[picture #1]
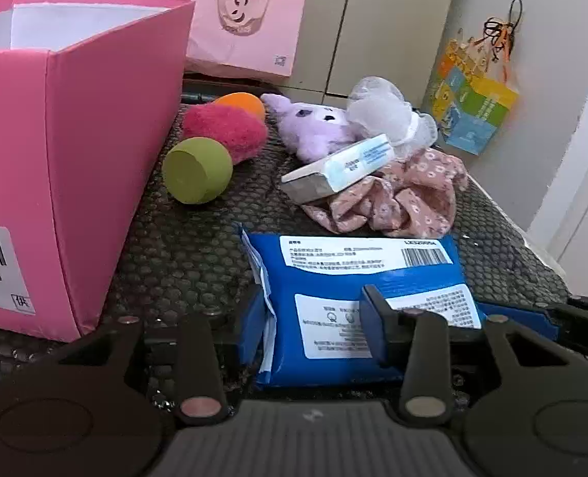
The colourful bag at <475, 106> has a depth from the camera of 0.763 m.
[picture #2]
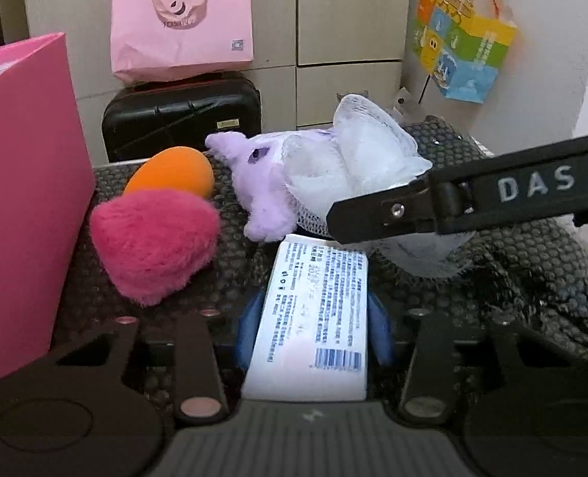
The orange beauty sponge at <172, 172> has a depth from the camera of 0.195 m.
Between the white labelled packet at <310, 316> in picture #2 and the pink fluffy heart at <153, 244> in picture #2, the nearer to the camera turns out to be the white labelled packet.
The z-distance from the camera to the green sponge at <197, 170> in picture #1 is 0.211 m.
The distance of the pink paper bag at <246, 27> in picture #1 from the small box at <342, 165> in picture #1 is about 0.785 m.
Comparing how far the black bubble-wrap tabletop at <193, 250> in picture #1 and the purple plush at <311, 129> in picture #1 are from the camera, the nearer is the black bubble-wrap tabletop.
